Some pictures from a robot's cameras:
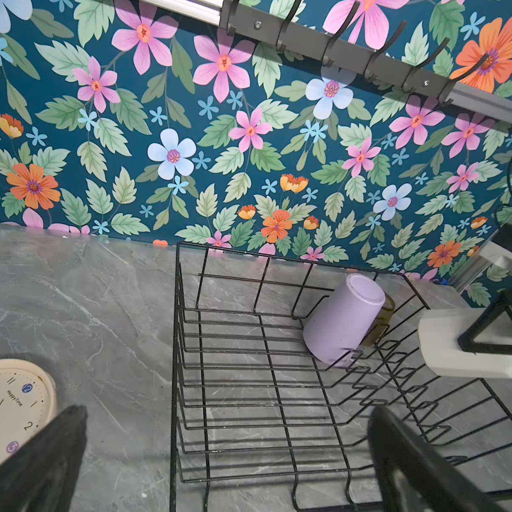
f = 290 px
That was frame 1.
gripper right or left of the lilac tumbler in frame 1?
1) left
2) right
1)
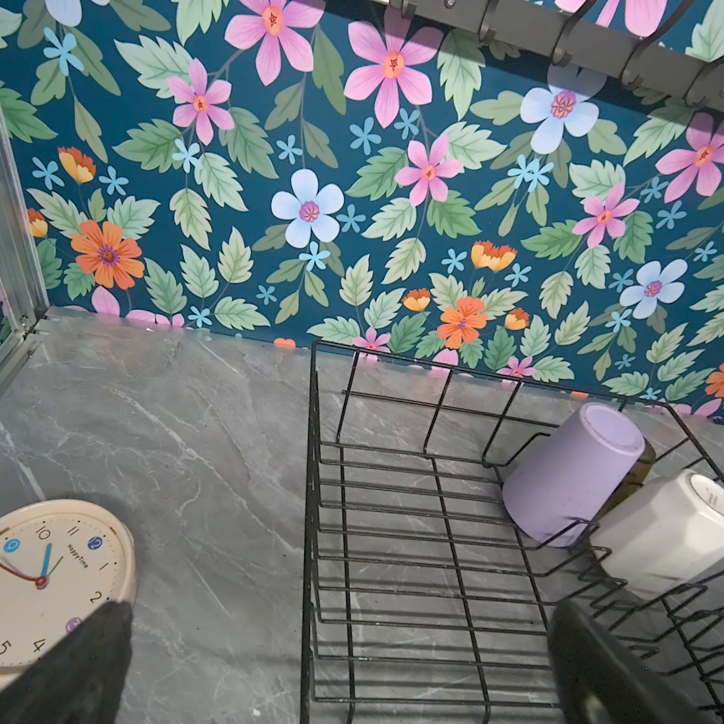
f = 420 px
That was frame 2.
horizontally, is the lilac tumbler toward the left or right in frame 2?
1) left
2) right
2)
